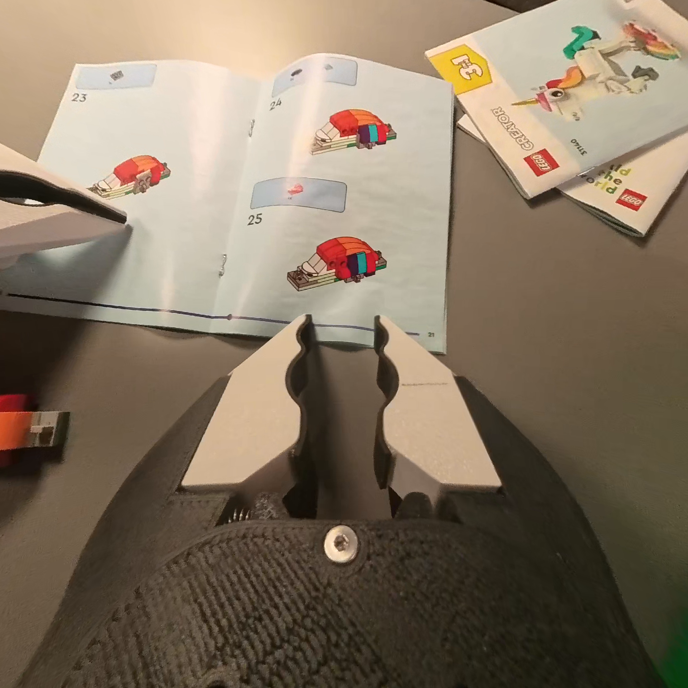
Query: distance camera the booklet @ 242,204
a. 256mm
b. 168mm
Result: b. 168mm
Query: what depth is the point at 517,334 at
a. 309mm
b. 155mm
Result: b. 155mm
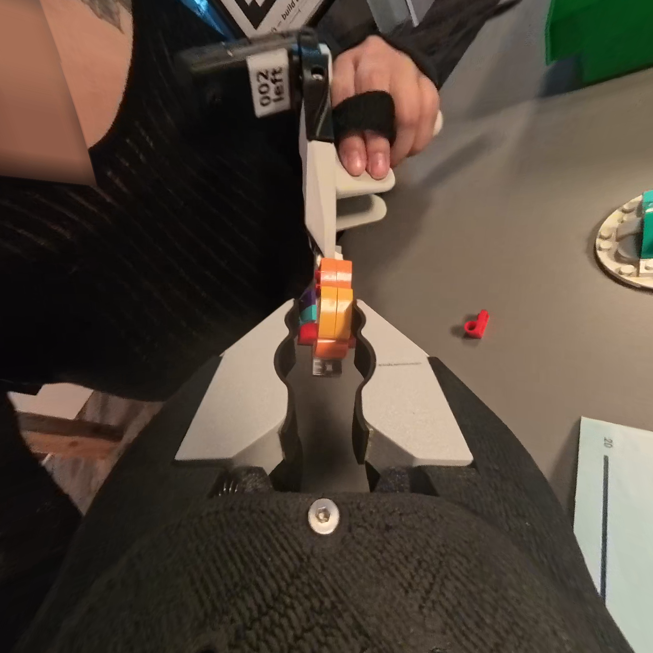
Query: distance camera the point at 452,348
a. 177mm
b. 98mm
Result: a. 177mm
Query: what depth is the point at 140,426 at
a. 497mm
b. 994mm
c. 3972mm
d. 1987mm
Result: d. 1987mm
